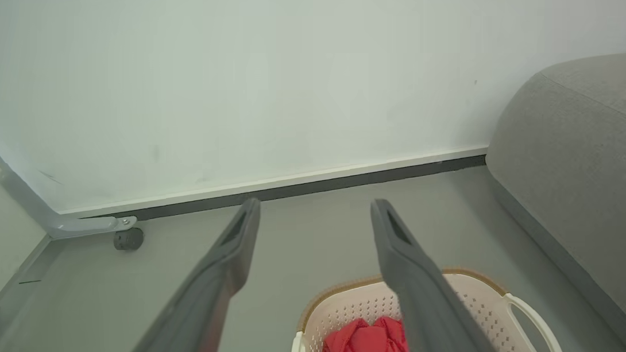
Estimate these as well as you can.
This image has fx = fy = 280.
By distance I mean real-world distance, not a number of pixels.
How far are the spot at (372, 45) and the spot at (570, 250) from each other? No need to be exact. 53 cm
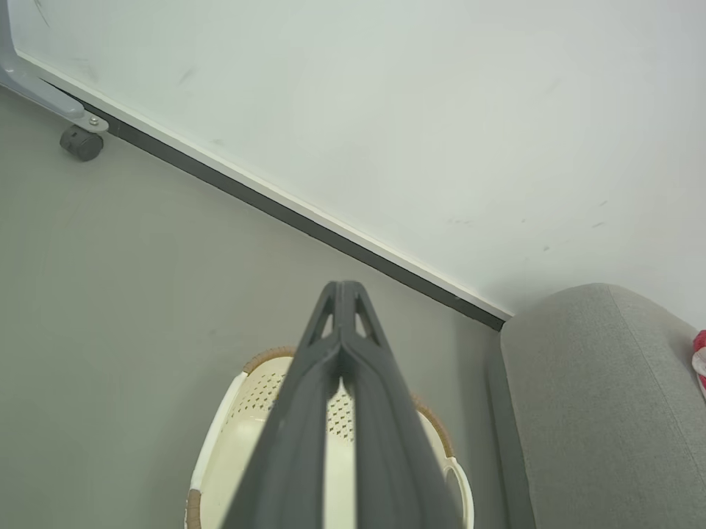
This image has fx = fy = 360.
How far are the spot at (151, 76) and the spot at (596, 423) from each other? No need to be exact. 91 cm
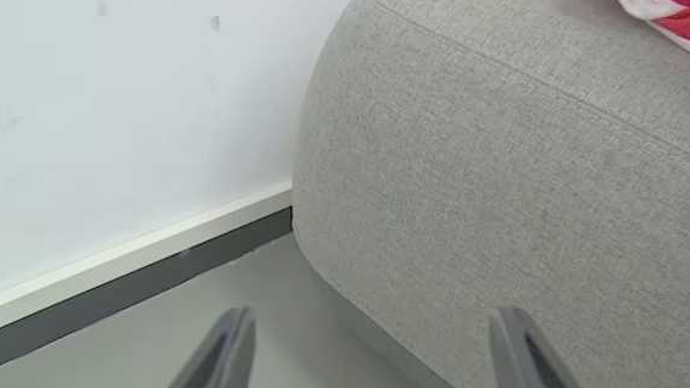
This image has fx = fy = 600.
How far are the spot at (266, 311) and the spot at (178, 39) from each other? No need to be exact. 27 cm
